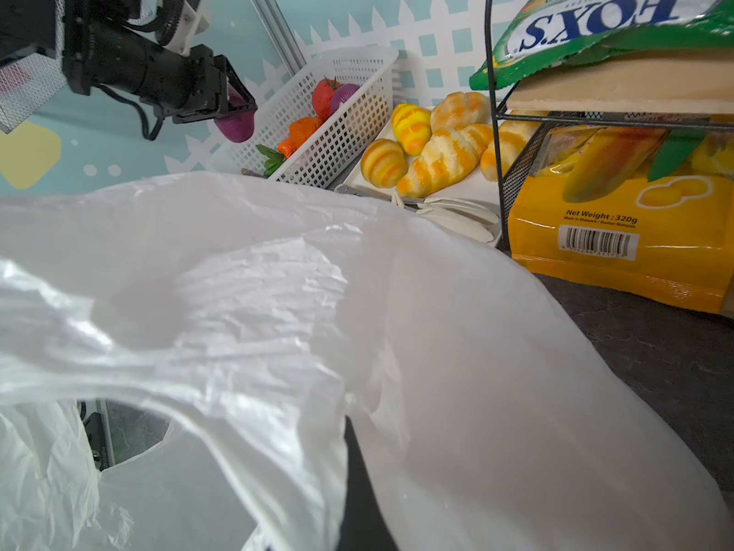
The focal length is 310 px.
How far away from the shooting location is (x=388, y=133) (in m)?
0.547

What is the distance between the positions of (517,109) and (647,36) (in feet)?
0.225

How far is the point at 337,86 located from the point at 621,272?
1.859 ft

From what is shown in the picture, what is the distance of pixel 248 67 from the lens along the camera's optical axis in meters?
0.644

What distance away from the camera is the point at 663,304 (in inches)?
10.95

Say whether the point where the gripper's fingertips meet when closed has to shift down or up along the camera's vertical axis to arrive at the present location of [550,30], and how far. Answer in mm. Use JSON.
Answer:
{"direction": "up", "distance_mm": 191}

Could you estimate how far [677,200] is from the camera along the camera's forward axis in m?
0.230

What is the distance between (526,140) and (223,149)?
53.4 centimetres

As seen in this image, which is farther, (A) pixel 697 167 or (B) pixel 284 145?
(B) pixel 284 145

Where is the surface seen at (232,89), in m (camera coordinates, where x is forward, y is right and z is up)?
(0.380, -0.178, 0.229)

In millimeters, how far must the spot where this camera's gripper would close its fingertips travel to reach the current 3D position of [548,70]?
252

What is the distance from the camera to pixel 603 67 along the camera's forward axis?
201 mm

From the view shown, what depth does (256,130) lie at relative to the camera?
0.621 metres

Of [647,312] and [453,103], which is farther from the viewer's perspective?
[453,103]

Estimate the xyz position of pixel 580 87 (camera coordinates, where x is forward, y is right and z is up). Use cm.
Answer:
(20.2, 13.1, 10.9)

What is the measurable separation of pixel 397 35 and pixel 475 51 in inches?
5.46

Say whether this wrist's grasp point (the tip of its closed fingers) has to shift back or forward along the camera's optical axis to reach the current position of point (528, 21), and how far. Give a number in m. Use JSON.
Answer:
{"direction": "forward", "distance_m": 0.119}

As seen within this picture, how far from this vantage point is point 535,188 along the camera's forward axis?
0.953 feet

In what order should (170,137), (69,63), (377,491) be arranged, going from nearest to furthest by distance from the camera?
1. (377,491)
2. (69,63)
3. (170,137)

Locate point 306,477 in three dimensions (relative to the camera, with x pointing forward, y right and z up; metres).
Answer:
(0.070, -0.014, -0.043)

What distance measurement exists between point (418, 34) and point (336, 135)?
197 millimetres

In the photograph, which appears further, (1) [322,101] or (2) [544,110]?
(1) [322,101]

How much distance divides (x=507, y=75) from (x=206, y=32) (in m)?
0.637

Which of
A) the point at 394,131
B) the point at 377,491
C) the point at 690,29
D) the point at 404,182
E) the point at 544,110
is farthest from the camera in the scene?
the point at 394,131

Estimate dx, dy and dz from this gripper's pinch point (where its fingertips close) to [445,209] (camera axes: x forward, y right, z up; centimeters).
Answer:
(28.9, 10.5, 12.3)

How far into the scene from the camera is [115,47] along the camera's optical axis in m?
0.265

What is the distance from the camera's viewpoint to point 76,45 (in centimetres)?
24.3
